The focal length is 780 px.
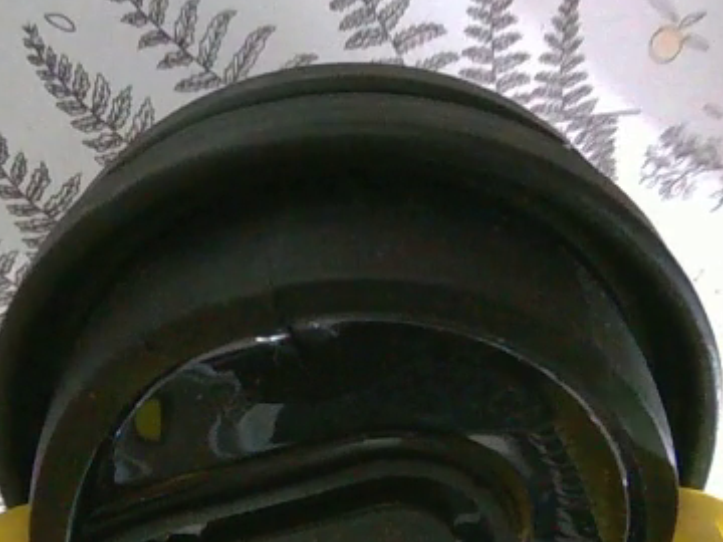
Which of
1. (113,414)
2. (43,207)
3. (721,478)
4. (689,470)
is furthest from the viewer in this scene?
(721,478)

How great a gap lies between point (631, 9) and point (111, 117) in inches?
4.51

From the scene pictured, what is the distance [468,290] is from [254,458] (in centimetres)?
2.7

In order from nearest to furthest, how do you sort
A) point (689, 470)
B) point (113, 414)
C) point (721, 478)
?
point (113, 414)
point (689, 470)
point (721, 478)

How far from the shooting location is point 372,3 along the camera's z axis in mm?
155

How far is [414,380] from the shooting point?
7.5 cm

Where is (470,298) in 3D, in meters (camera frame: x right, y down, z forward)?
(0.010, 0.002, 0.070)

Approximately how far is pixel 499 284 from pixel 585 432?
0.019 metres

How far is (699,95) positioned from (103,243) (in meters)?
0.154

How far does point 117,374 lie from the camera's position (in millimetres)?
72

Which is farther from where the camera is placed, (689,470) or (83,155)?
(83,155)

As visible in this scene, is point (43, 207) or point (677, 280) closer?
point (677, 280)

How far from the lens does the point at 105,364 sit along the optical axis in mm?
72

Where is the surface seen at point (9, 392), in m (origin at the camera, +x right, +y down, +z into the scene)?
(-0.039, 0.014, 0.087)

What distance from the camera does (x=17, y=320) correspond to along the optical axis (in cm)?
8.3

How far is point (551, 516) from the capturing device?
0.084 metres

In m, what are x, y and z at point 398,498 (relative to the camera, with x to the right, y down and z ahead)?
(0.004, 0.023, 0.080)

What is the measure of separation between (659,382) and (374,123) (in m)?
0.046

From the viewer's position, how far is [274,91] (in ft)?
0.298

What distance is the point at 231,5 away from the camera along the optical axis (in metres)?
0.147

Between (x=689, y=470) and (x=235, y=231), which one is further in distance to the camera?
(x=689, y=470)

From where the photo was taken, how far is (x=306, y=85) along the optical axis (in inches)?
3.58

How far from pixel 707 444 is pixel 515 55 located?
9.9 cm
